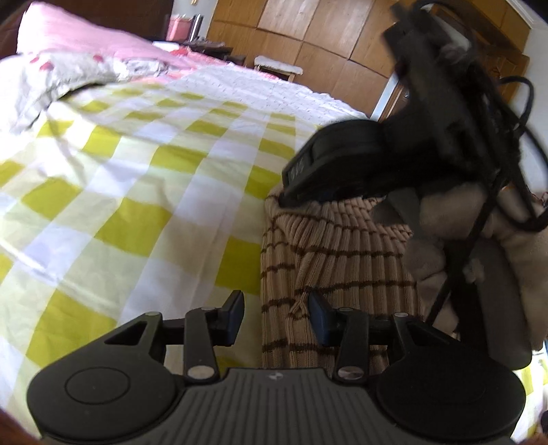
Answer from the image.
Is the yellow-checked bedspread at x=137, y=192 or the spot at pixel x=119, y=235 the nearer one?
The spot at pixel x=119, y=235
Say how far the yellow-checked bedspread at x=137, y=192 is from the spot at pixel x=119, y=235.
57 mm
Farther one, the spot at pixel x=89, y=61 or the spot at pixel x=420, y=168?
The spot at pixel x=89, y=61
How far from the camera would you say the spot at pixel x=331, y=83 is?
1886 mm
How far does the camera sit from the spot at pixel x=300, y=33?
1611 mm
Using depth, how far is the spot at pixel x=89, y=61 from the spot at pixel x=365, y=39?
2132 mm
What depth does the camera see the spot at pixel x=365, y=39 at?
1569 mm
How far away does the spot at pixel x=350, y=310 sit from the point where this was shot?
100 mm
